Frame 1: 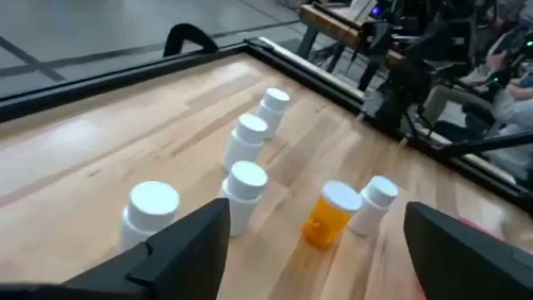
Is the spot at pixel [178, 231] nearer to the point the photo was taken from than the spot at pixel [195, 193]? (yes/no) yes
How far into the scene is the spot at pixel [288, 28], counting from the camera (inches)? 192.3
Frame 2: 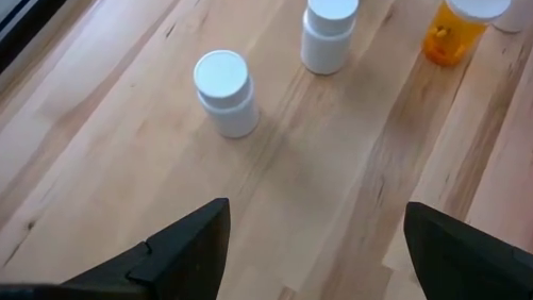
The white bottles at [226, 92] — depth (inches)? 8.8
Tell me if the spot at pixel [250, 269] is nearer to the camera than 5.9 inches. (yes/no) no
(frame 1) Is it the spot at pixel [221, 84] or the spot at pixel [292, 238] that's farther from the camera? spot at pixel [221, 84]
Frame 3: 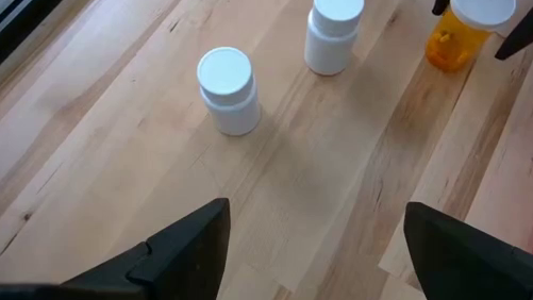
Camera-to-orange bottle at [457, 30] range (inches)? 9.9
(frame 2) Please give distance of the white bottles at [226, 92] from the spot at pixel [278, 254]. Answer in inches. 4.9
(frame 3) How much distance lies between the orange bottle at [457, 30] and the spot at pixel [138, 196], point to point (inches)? 10.9
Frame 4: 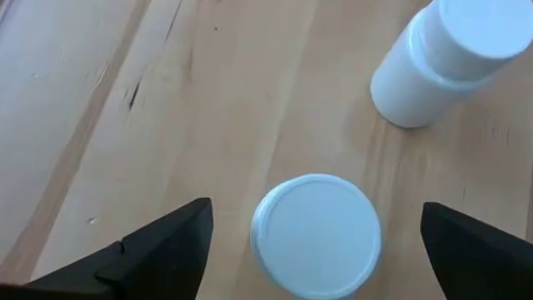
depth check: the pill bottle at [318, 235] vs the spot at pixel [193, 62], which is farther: spot at pixel [193, 62]
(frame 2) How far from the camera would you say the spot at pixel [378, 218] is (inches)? 10.2
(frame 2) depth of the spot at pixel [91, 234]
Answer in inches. 10.6
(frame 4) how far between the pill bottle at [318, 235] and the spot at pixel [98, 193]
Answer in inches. 4.6
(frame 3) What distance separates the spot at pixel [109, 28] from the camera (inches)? 12.8
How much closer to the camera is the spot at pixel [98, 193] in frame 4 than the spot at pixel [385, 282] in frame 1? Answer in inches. 8.2
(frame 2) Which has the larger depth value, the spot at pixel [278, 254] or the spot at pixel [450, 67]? spot at pixel [450, 67]
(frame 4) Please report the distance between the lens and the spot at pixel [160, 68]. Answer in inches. 7.2
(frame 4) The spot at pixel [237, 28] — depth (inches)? 7.5
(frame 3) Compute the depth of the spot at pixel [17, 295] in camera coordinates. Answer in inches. 1.4
